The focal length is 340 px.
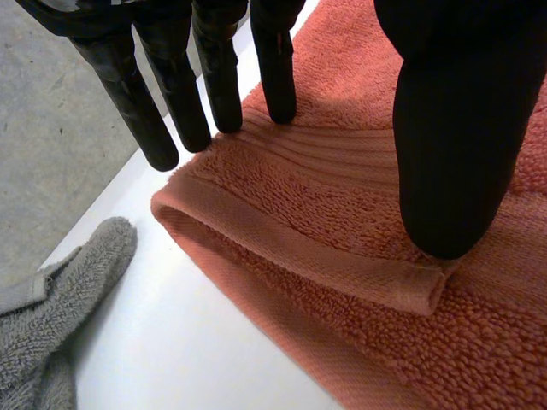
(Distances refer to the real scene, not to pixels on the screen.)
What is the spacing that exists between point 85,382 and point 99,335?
2.9 centimetres

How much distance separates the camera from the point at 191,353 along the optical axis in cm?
14.6

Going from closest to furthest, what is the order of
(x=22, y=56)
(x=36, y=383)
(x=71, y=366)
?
(x=36, y=383) → (x=71, y=366) → (x=22, y=56)

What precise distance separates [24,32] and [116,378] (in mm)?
509

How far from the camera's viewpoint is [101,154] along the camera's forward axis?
534mm

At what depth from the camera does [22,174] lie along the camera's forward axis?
19.03 inches

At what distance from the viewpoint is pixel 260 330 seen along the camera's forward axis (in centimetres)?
12.9

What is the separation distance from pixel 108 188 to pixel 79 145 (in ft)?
0.261

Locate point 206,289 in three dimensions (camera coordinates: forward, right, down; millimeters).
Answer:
(167, -34, 41)

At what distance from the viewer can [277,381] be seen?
11.2 centimetres

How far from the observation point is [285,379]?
0.363ft

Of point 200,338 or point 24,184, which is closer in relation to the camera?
point 200,338

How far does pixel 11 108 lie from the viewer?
46.4 cm

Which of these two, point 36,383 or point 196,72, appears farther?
point 196,72

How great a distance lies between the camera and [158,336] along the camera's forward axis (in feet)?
0.558

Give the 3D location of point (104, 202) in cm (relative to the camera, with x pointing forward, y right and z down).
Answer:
(46.9, -23.8, -0.7)

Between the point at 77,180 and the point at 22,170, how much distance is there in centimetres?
7.0

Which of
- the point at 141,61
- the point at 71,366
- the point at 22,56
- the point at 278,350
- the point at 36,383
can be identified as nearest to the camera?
the point at 278,350

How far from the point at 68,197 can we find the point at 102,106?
15.3 cm

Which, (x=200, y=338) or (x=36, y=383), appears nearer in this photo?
(x=200, y=338)

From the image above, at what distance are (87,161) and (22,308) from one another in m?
0.375

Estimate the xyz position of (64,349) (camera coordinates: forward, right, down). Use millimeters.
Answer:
(213, -134, 91)

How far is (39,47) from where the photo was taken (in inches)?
18.47
